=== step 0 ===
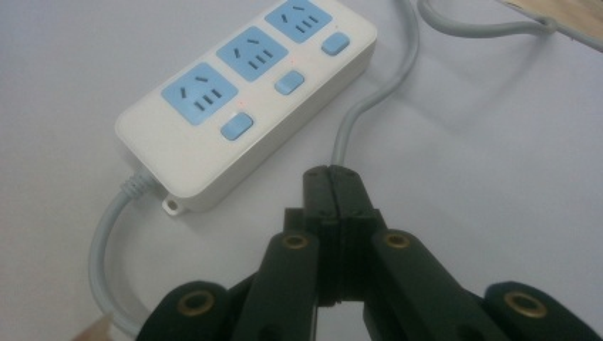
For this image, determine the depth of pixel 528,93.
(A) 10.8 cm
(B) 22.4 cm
(B)
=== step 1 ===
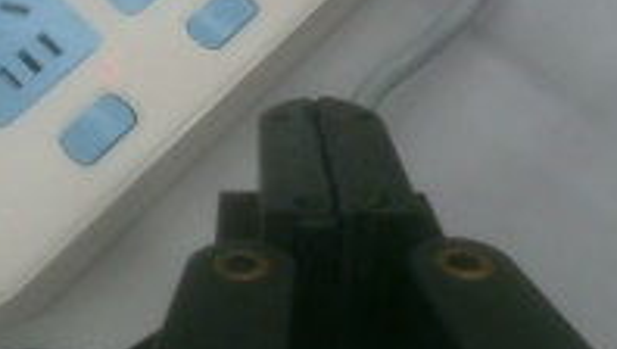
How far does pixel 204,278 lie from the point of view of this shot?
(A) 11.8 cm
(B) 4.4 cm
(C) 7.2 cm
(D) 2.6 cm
(C)
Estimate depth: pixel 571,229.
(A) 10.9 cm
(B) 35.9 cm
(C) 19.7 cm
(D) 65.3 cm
(C)
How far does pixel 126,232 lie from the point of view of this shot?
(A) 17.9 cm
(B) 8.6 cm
(A)
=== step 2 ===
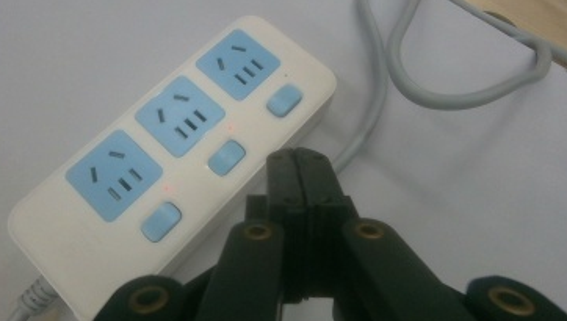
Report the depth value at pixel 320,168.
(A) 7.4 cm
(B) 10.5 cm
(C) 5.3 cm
(B)
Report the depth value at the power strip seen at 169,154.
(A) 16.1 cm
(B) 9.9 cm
(A)
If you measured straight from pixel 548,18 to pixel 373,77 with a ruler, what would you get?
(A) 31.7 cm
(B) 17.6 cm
(B)
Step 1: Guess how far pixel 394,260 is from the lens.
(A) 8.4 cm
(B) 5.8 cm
(A)
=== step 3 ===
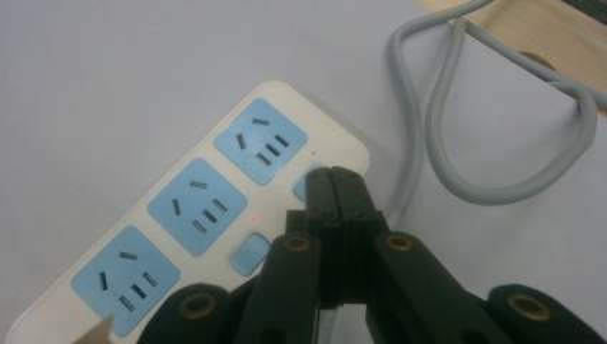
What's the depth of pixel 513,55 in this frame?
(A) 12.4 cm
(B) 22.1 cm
(B)
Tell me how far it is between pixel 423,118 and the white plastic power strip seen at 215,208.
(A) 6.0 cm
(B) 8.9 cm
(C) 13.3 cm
(C)
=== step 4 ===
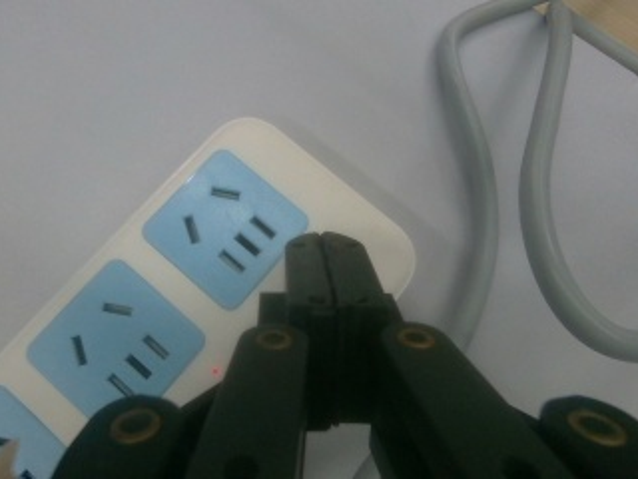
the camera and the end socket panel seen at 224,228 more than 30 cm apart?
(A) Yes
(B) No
(B)
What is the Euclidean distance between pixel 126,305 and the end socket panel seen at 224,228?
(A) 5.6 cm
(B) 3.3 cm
(B)
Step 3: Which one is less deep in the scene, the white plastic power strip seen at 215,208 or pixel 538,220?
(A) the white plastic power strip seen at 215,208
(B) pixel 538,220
(A)
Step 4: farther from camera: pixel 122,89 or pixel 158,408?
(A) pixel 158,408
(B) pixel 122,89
(B)
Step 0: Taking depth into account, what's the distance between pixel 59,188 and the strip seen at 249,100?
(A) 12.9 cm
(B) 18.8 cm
(A)
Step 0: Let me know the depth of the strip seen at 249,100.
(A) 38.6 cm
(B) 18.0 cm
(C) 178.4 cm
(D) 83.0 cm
(B)
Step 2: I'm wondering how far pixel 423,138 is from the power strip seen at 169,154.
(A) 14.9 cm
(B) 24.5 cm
(A)
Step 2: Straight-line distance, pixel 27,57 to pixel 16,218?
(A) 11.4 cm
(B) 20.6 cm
(A)
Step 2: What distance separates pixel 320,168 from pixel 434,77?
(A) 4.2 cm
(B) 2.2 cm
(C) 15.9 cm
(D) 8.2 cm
(C)
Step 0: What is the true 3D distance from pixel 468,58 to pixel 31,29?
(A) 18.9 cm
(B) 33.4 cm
(B)
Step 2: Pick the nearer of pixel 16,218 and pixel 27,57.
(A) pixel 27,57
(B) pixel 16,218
(B)
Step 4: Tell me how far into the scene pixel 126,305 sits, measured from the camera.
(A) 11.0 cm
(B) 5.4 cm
(A)
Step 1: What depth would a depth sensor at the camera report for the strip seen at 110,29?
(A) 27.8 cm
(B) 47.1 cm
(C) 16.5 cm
(C)
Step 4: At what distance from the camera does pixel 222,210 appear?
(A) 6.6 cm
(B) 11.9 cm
(B)
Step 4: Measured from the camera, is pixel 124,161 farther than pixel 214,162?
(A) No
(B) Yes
(B)
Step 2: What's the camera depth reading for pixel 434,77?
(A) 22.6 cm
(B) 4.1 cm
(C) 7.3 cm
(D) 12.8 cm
(A)
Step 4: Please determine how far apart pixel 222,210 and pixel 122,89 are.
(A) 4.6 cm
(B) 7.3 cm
(B)
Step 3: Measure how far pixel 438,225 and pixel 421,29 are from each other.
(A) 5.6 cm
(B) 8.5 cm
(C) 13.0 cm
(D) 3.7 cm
(C)
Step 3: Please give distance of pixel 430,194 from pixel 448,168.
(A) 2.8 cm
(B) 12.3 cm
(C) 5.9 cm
(C)
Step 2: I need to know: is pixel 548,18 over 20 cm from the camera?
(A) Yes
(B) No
(A)
